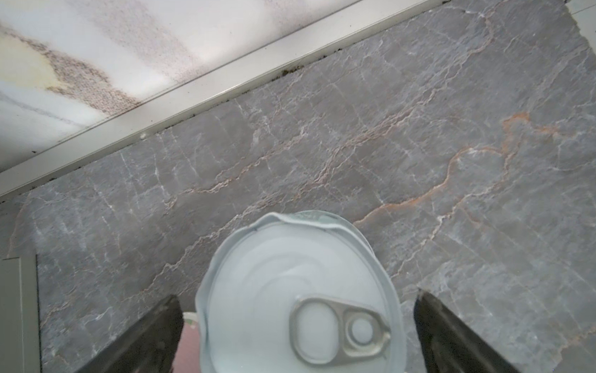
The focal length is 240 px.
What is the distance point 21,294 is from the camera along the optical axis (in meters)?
0.178

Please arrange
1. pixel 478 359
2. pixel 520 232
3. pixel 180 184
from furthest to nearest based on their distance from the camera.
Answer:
pixel 180 184 > pixel 520 232 > pixel 478 359

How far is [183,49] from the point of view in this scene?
0.175 metres

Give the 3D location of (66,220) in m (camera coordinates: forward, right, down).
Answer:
(0.188, -0.179, 0.024)

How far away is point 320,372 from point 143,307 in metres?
0.140

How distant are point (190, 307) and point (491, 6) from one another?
0.258m

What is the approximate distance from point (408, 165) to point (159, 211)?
0.555ft

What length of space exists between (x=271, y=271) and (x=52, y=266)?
0.202m

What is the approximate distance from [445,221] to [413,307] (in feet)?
0.156

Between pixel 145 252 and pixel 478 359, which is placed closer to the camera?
pixel 478 359

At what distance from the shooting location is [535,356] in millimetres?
123

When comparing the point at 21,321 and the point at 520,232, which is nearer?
the point at 520,232

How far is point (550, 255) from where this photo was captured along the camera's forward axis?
0.410ft

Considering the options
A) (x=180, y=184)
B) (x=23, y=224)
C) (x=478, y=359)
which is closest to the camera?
(x=478, y=359)

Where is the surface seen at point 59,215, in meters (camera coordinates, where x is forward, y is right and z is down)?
(0.189, -0.187, 0.021)

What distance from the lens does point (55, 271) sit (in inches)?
7.28

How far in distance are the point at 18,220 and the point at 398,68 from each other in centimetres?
30.9

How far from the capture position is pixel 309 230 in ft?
0.293

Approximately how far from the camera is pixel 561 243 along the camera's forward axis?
0.408 feet

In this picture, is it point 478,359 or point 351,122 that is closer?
point 478,359

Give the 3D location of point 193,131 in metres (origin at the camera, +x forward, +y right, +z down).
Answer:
(0.173, -0.076, -0.038)

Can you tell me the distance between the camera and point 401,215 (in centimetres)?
14.0

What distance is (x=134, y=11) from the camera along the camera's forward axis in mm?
142
